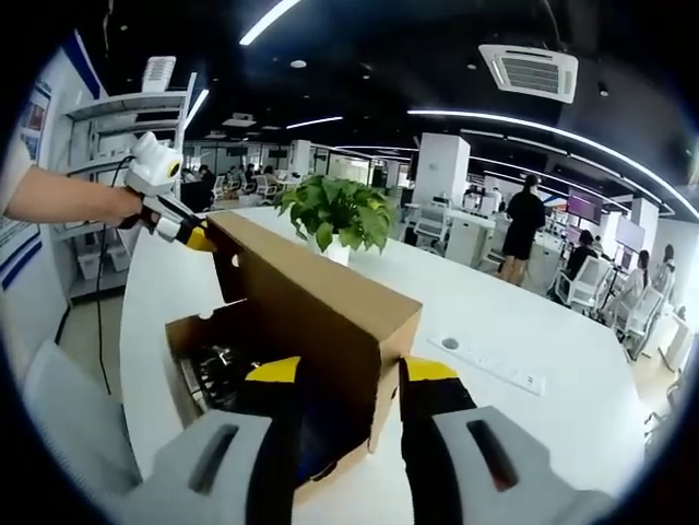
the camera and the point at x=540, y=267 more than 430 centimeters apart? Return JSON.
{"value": false}
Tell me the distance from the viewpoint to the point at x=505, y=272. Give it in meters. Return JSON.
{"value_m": 2.295}
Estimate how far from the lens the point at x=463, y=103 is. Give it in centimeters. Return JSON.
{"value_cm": 289.2}
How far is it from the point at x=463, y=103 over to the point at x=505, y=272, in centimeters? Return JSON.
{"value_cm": 285.7}
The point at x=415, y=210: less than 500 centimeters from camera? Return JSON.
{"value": true}
